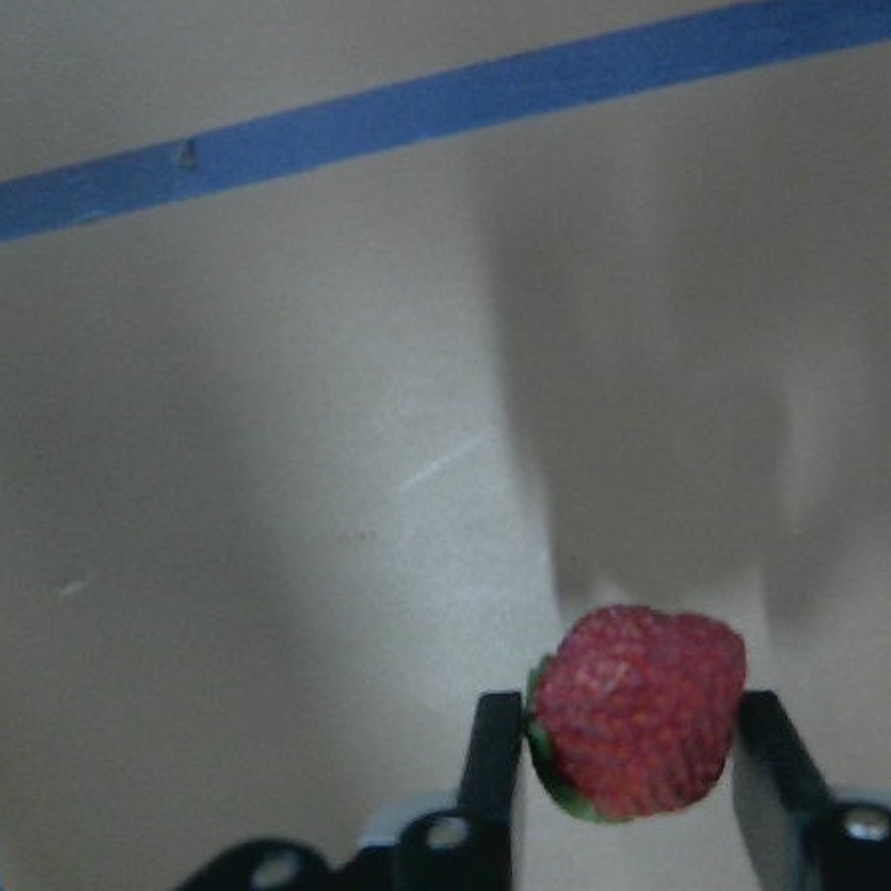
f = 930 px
### In 3D, how far are the fingertips from the green cap?
A: 12.6cm B: 2.0cm C: 6.8cm D: 3.7cm
B: 2.0cm

